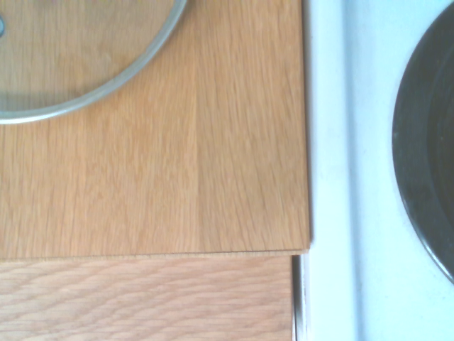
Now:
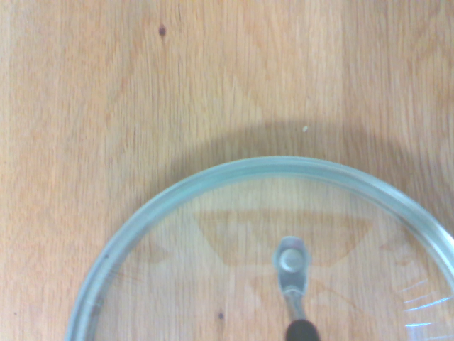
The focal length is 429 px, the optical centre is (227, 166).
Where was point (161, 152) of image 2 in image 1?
out of view
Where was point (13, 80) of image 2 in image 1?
out of view
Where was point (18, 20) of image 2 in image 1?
out of view
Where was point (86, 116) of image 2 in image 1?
out of view
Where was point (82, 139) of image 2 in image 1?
out of view
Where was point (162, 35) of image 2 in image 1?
out of view
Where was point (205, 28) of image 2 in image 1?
out of view
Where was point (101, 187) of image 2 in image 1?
out of view
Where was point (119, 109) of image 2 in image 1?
out of view
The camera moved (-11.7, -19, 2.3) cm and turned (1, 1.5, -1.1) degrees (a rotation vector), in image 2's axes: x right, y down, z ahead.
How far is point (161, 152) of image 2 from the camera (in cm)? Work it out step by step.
Match in image 1: out of view, so can't triangulate
Depth ≈ 18.5 cm
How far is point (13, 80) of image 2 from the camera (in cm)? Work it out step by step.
Match in image 1: out of view, so can't triangulate
Depth ≈ 18.7 cm
